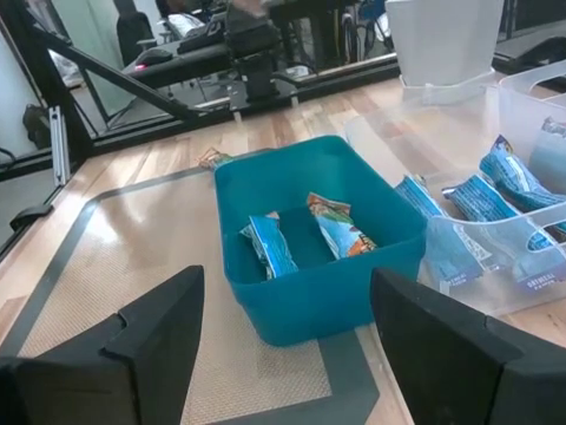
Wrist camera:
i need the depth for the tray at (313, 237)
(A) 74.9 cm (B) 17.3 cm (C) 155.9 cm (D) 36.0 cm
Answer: (D)
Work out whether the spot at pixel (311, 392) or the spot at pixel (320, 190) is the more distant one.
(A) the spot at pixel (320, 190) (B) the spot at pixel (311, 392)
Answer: (A)
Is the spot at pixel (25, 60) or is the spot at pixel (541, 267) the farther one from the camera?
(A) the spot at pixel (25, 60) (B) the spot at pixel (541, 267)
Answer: (A)
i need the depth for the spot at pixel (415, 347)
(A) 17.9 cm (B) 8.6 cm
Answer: (B)
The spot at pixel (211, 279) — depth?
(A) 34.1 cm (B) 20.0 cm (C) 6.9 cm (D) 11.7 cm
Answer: (A)
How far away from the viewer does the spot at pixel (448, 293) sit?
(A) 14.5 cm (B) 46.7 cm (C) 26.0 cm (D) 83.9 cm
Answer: (C)
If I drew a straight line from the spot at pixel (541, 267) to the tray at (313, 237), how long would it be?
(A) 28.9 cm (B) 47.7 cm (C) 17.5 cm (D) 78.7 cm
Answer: (C)
